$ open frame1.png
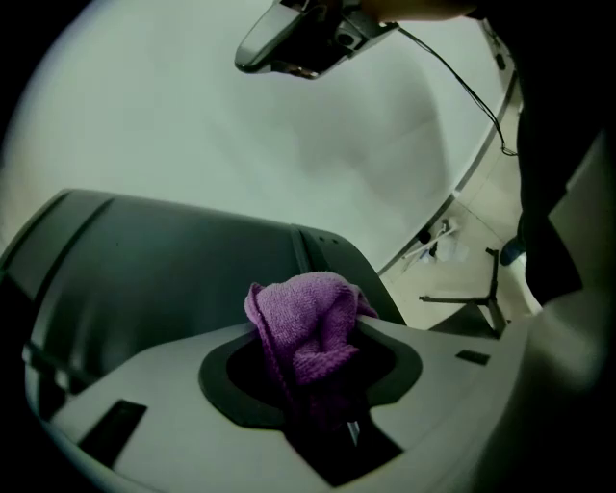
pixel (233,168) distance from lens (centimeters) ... 36
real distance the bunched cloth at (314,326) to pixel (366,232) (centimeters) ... 65
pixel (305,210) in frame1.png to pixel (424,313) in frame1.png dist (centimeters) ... 105
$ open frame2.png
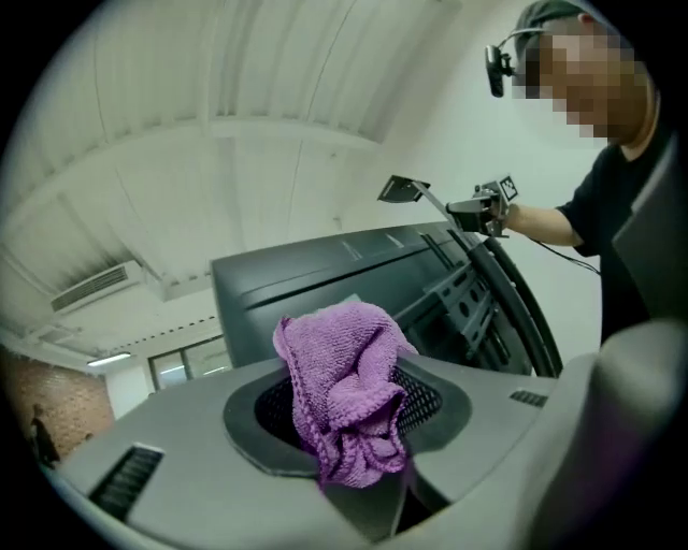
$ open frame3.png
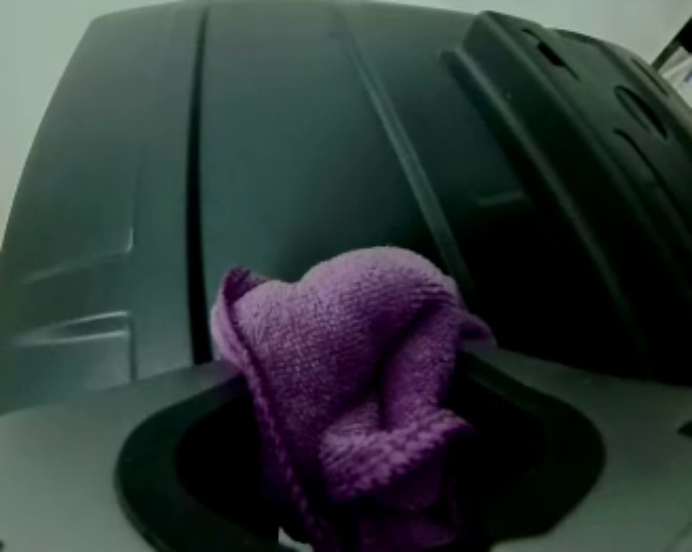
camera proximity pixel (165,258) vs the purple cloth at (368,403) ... purple cloth at (368,403)
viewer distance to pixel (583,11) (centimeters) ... 46
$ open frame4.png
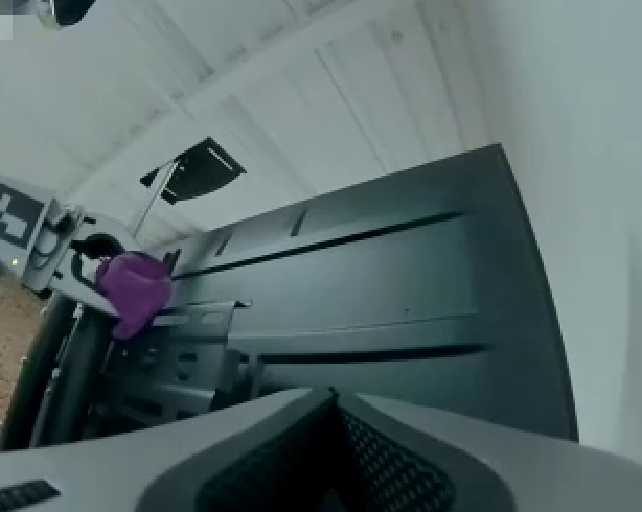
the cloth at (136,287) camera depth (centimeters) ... 31
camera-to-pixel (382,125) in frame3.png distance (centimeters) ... 16
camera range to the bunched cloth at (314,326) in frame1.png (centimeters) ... 9
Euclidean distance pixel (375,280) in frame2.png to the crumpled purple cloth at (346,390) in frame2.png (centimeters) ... 24
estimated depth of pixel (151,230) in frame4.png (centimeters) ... 287
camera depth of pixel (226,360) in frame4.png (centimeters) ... 26
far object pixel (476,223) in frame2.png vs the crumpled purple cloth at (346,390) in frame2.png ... pixel (476,223) in frame2.png
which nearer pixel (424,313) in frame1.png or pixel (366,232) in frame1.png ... pixel (366,232) in frame1.png
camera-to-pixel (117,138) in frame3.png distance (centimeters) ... 14
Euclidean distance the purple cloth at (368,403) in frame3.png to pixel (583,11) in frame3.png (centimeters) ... 90
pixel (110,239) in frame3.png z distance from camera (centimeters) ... 12
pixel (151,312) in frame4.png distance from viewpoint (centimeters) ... 32
